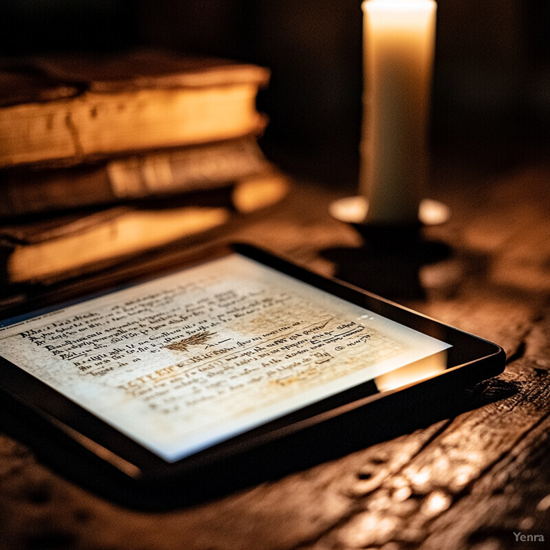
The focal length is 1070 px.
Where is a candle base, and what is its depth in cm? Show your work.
Location: (361, 207)
Edge pixels: (328, 209), (449, 213)
Span in the image = √((449 − 328)² + (213 − 209)²) = 121 px
Real span ≈ 9.0 cm
Depth = focal length × real span / span in the image = 1070 × 9.0 / 121 = 79.6 cm
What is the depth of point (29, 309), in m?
0.63
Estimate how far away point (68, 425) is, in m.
0.54
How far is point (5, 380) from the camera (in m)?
0.57
